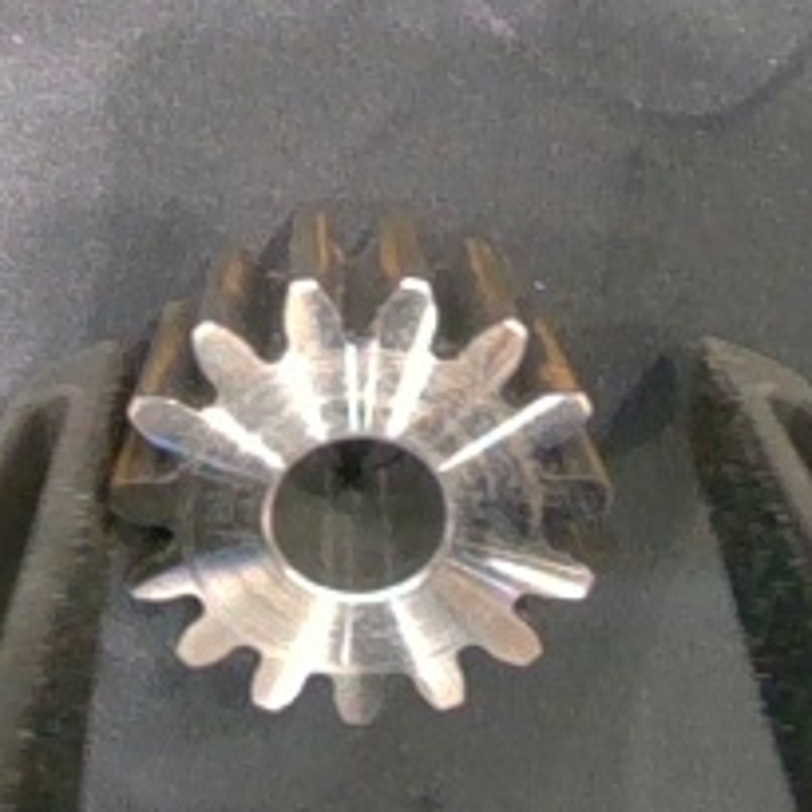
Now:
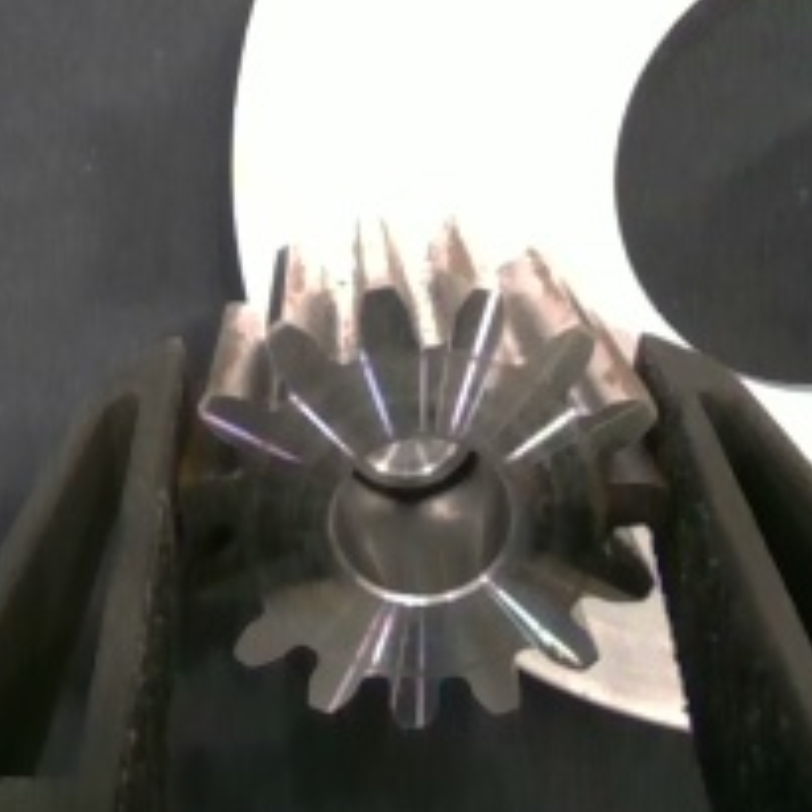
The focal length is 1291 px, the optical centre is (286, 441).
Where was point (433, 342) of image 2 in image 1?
moved
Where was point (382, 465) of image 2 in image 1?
moved
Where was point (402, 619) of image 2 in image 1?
moved
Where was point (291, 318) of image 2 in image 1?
moved
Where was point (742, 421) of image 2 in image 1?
on the gripper
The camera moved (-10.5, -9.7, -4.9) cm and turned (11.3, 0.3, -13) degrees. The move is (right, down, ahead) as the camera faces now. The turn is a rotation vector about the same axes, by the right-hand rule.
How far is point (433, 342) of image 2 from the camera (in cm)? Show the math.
Match in image 1: it moved, so can't triangulate
Estimated depth: about 10.7 cm
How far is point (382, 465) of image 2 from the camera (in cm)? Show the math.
Match in image 1: it moved, so can't triangulate
Estimated depth: about 11.0 cm
